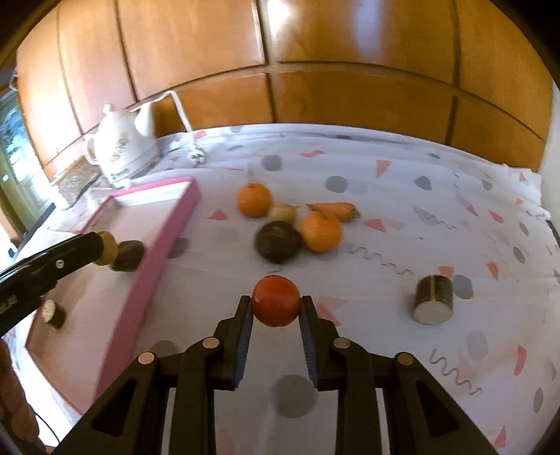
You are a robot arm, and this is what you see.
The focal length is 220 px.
Looking at this photo, what's the depth of the spot at pixel (346,201) in cm? No need to be exact.
Answer:
25 cm
How far back from the lens is the spot at pixel (360,337) in cm? No need to be exact.
Answer:
14 cm
Does the spot at pixel (306,327) appear closer to the camera than the spot at pixel (347,284) in this picture?
Answer:
Yep
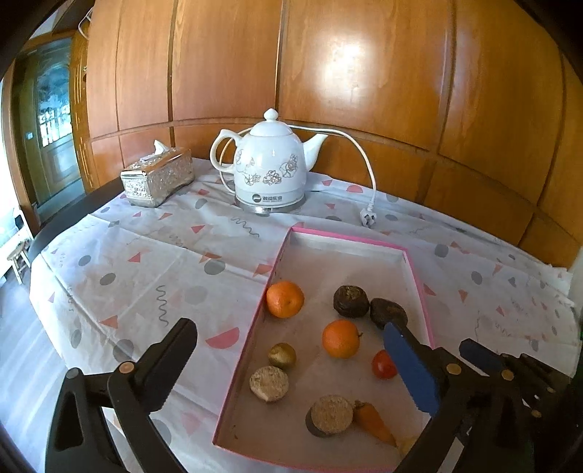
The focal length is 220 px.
Looking at this photo, what's the depth of the spot at pixel (303,238) in cm? No need to be exact.
Answer:
33 cm
How far back from the lens is the spot at pixel (360,173) in cm? No need to be exact.
Answer:
49 cm
Does the spot at pixel (113,191) appear closer to the camera than the spot at pixel (214,295) in this picture?
Answer:
Nope
